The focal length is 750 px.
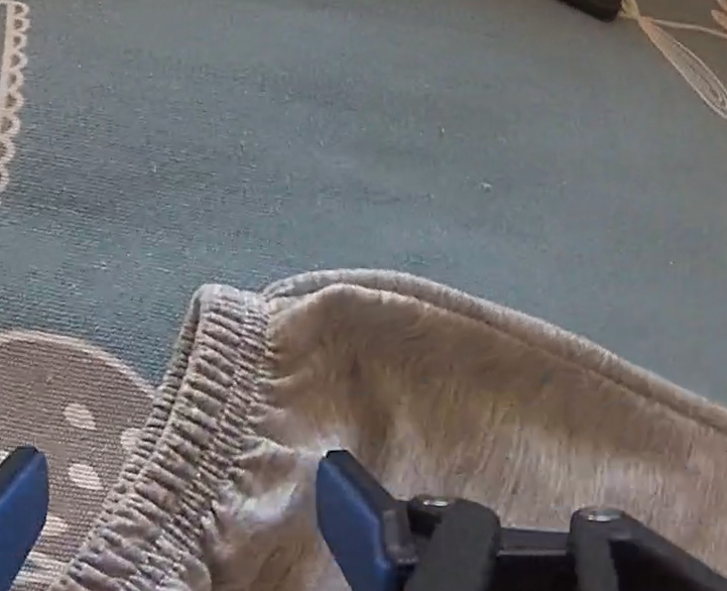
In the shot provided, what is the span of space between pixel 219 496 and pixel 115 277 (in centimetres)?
7.7

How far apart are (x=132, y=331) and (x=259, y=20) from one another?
142 mm

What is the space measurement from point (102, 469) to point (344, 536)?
8.1 centimetres

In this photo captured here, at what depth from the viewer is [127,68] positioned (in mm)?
242

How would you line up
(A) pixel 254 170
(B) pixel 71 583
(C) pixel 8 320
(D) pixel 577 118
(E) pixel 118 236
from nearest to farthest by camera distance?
(B) pixel 71 583, (C) pixel 8 320, (E) pixel 118 236, (A) pixel 254 170, (D) pixel 577 118

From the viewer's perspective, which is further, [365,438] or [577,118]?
[577,118]

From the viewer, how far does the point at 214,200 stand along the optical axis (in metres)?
0.23

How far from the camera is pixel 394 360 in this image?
20.0cm

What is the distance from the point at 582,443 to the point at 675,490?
1.60 inches

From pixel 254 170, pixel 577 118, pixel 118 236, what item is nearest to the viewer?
pixel 118 236

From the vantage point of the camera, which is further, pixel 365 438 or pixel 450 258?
pixel 450 258

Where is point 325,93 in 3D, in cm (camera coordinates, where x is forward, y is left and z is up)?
(26.5, 1.2, 7.3)

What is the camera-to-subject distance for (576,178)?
28.7 centimetres

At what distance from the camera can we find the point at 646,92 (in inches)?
13.37

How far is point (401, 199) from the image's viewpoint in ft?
0.82

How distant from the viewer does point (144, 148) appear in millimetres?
227

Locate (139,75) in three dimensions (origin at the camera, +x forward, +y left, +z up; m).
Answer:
(0.242, 0.075, 0.076)

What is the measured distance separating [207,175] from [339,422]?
9.2 cm

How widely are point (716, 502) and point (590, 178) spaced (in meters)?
0.13

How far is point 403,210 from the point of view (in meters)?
0.25

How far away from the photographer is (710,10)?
421 mm

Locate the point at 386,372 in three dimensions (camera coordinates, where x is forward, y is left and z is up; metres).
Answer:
(0.199, -0.006, -0.020)

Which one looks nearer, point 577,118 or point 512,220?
point 512,220
